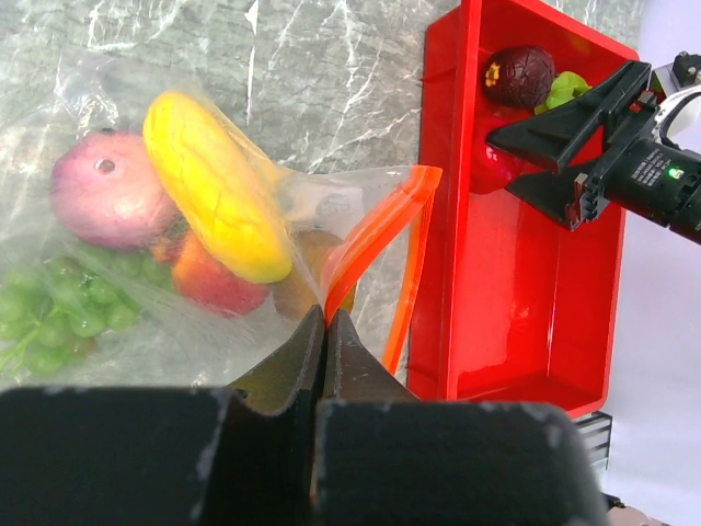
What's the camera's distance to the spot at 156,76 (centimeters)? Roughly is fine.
I'd estimate 30 centimeters.
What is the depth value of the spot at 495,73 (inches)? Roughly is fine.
Looks like 17 inches.
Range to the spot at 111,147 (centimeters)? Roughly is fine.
The depth is 26 centimeters.
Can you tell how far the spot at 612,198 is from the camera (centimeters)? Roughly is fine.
Its depth is about 37 centimeters.
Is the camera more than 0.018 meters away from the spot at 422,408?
yes
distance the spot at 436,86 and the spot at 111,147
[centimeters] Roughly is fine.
About 29 centimeters, straight-line.
